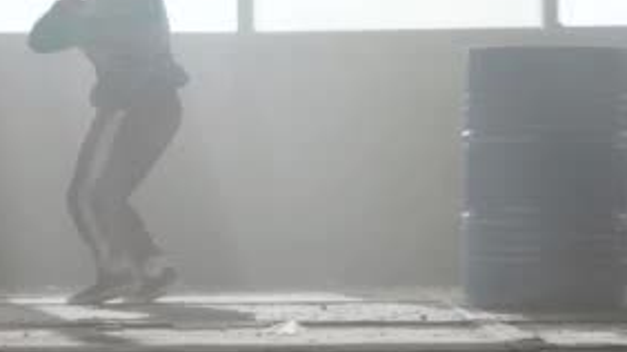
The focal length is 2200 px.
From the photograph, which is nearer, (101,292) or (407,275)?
(101,292)

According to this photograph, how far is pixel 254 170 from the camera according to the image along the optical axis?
11.3 metres

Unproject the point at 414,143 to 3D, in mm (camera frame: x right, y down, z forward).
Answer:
(519, -166, 11292)

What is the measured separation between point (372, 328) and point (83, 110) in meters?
5.08

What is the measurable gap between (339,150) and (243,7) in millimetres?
886

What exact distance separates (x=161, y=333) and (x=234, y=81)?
504 cm

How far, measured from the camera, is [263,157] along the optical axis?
446 inches

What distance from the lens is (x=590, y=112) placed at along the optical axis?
26.1 feet

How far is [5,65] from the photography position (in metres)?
11.3

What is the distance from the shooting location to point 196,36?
11.2 meters

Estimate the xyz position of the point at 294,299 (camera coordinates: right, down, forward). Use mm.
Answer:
(-76, 493, 8815)

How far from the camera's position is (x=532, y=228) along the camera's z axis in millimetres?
8052

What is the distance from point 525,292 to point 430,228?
10.5 feet

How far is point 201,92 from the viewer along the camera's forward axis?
11.3 m

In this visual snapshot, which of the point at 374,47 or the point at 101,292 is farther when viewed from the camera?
the point at 374,47

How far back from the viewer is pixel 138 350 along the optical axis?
554 cm

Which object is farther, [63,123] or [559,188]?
[63,123]

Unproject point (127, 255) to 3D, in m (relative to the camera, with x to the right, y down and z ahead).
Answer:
(-0.74, 0.31, 8.74)

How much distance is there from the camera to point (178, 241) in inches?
443

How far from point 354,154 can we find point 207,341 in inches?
218

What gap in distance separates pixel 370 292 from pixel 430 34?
1956 mm
